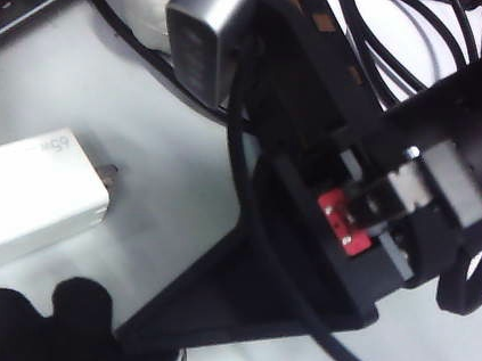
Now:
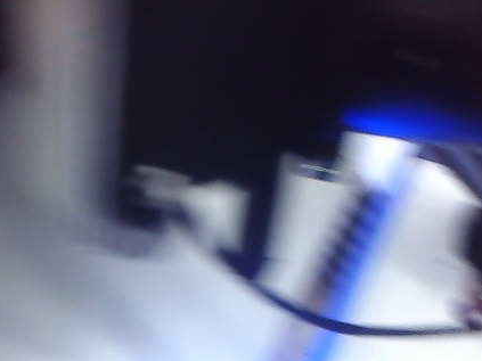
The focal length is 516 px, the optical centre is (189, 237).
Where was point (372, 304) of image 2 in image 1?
out of view
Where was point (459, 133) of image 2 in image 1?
moved
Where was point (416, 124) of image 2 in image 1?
moved
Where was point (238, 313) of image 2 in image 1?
out of view
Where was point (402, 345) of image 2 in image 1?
out of view
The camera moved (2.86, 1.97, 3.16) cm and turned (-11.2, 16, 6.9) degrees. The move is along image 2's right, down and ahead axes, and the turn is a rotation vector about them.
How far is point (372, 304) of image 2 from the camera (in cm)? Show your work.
Match in image 1: out of view, so can't triangulate
Depth by eye ≈ 33.2 cm
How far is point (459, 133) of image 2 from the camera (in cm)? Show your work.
Match in image 1: it moved, so can't triangulate
Depth by eye ≈ 12.7 cm
